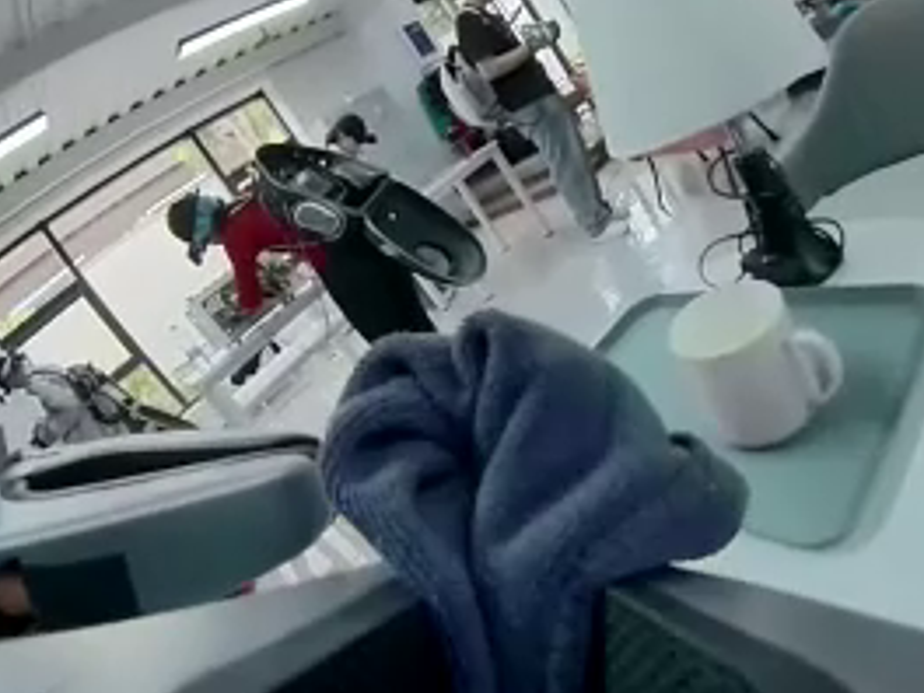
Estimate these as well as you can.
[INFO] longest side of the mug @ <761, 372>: 11 centimeters
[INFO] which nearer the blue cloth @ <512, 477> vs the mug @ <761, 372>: The blue cloth
